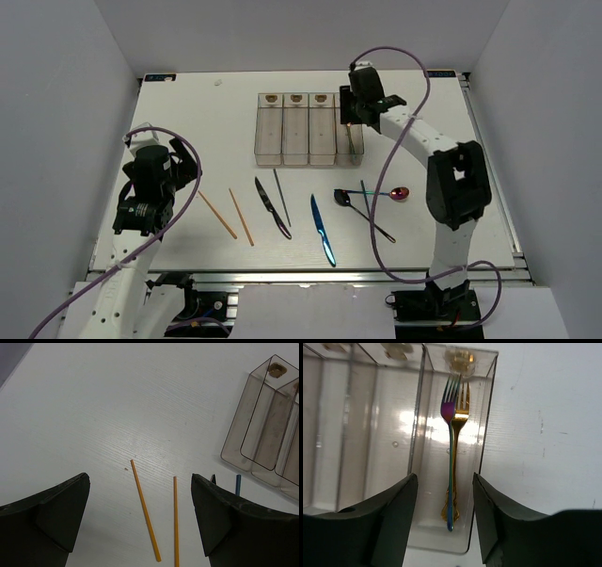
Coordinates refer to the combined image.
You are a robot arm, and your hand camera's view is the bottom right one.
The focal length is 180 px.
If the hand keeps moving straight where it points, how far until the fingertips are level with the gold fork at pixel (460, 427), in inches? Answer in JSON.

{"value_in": 4.1}

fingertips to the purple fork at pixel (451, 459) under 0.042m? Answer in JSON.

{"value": false}

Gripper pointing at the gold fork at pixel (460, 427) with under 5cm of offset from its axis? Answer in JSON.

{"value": true}

